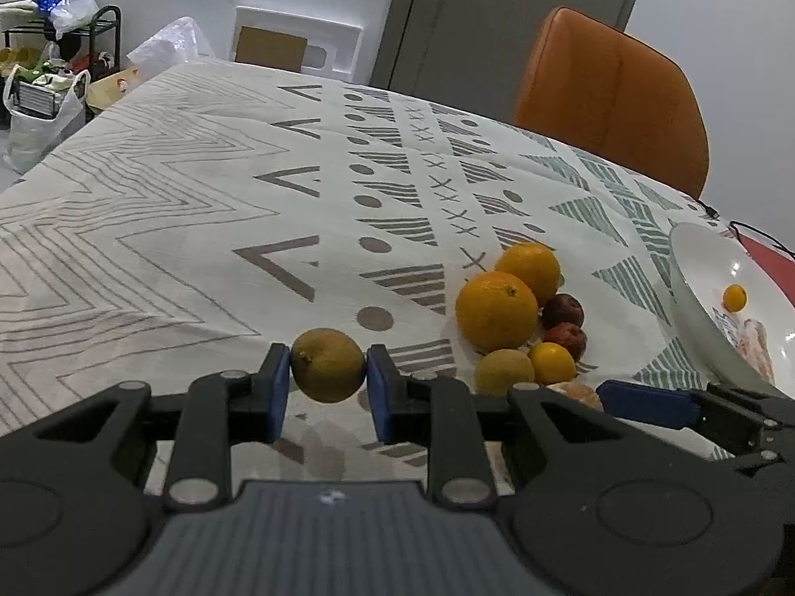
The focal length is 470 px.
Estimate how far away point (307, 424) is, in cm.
17.6
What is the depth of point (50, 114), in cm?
131.1
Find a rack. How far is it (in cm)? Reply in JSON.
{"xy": [74, 29], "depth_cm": 138.4}
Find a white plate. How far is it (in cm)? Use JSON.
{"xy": [701, 310], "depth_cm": 23.3}
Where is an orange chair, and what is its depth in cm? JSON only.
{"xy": [611, 96], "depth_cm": 70.1}
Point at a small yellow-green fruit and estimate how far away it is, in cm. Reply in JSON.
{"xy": [327, 365], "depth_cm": 13.8}
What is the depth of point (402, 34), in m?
1.52
